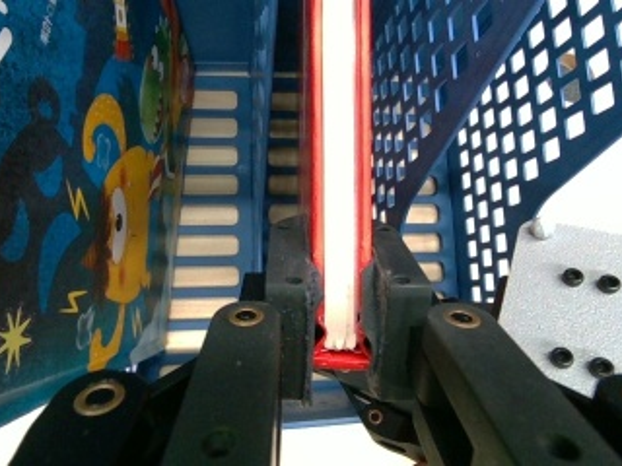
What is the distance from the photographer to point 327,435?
1.041ft

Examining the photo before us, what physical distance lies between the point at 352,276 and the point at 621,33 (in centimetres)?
20.5

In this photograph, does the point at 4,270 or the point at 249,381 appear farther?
the point at 4,270

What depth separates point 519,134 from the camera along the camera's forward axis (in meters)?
0.269

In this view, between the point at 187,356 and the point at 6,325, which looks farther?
the point at 187,356

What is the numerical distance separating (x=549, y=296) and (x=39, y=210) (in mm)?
146

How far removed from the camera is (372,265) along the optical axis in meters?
0.093

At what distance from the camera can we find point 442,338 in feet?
0.228

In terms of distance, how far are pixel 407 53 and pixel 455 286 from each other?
19.1cm

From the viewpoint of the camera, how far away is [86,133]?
0.154m

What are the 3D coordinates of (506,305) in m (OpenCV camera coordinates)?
(0.050, 0.019, 0.111)

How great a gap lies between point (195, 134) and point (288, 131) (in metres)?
0.075

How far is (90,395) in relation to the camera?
5.8 cm

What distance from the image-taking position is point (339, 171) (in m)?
0.093

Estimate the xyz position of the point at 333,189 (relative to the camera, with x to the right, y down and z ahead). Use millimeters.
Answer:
(5, -10, 93)

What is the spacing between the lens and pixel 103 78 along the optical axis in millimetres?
165

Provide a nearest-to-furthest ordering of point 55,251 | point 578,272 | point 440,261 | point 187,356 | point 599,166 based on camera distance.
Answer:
point 578,272 < point 55,251 < point 187,356 < point 440,261 < point 599,166
